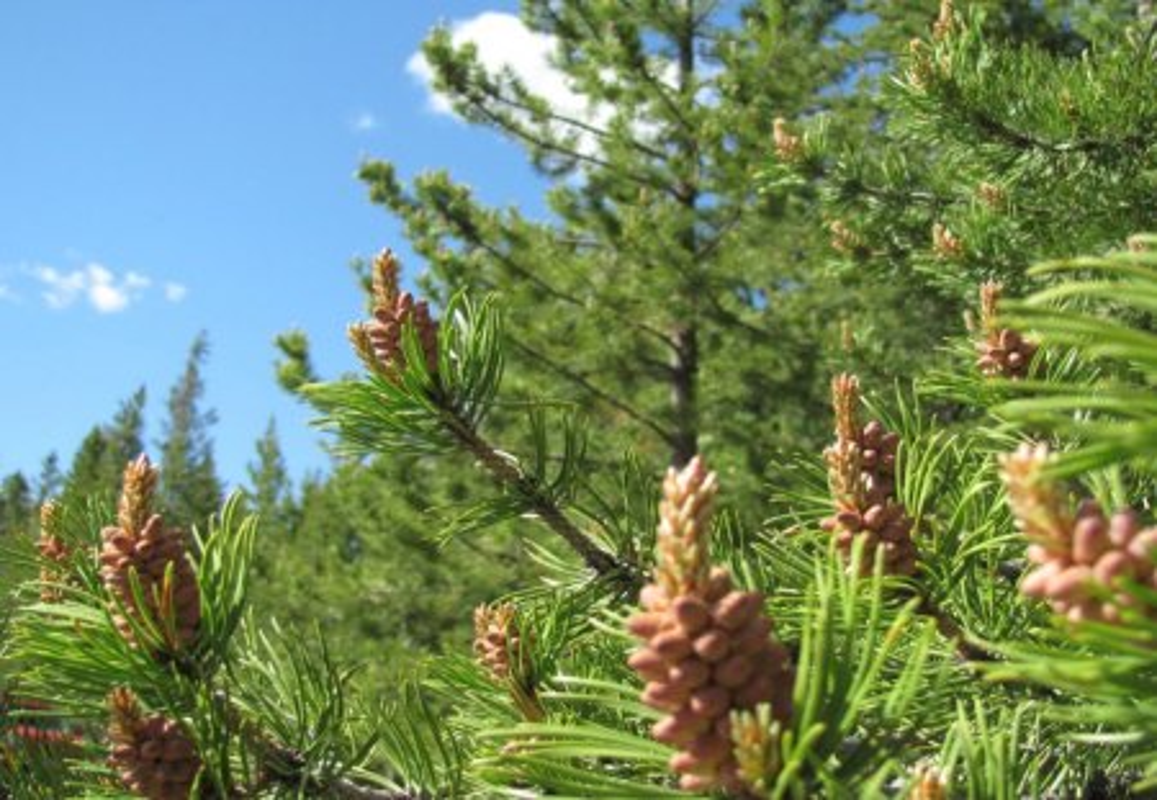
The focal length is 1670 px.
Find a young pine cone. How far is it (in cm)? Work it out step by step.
Pixel: (150, 567)
Edges: (129, 464), (170, 652)
Size in pixels = sqrt((170 - 129)^2 + (652 - 464)^2) = 192 px
Physical size: about 5.1 cm
Distance from the camera = focal length * physical size / size in pixels = 1670 * 5.1 / 192 = 44.4 cm
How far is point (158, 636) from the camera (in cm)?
43.4
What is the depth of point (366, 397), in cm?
51.4
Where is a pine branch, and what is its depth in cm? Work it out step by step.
Pixel: (536, 497)
Edges: (435, 400), (636, 587)
Size in pixels = sqrt((636 - 435)^2 + (587 - 400)^2) = 275 px
Physical size: about 8.9 cm
Distance from the camera = focal length * physical size / size in pixels = 1670 * 8.9 / 275 = 54.0 cm
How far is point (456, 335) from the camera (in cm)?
52.4
